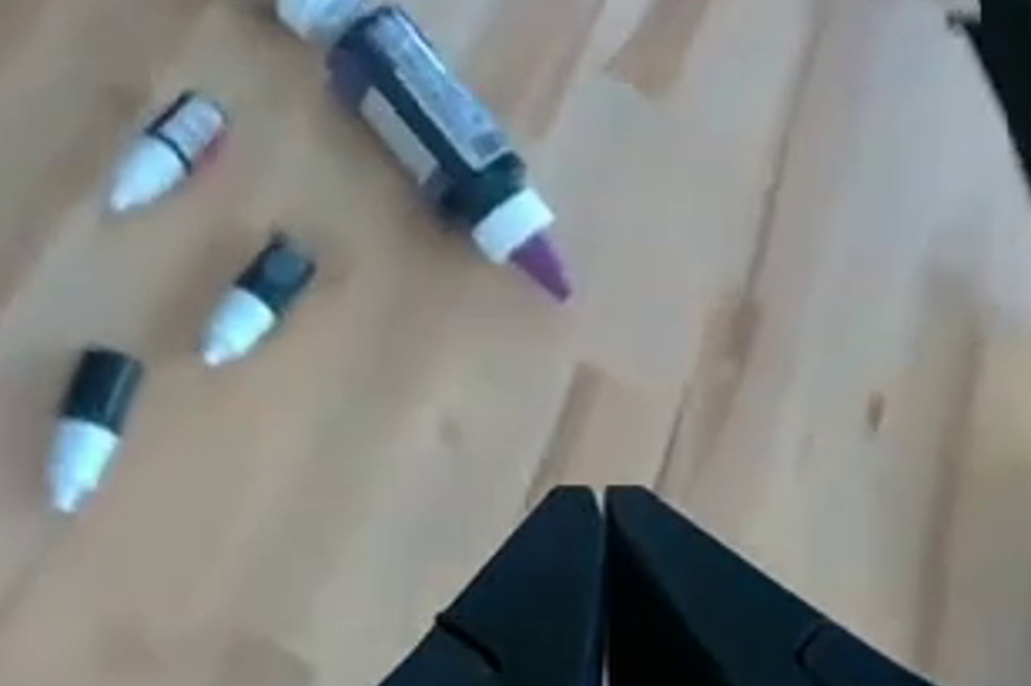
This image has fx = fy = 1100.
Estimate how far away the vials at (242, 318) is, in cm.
35.9
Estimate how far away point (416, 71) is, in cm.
37.9
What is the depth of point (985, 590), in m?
0.439
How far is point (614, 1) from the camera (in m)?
0.472
